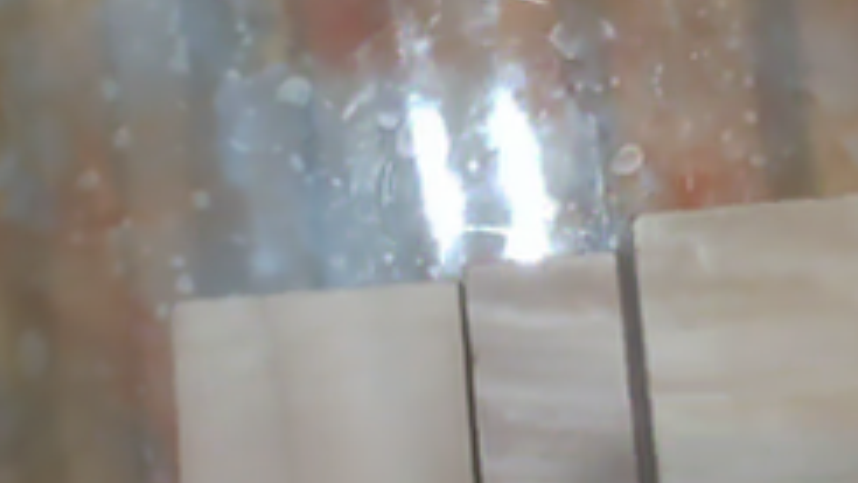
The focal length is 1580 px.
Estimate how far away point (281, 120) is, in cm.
37.8
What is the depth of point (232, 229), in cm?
37.6
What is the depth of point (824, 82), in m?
0.373
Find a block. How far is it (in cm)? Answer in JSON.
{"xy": [316, 376], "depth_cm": 31.4}
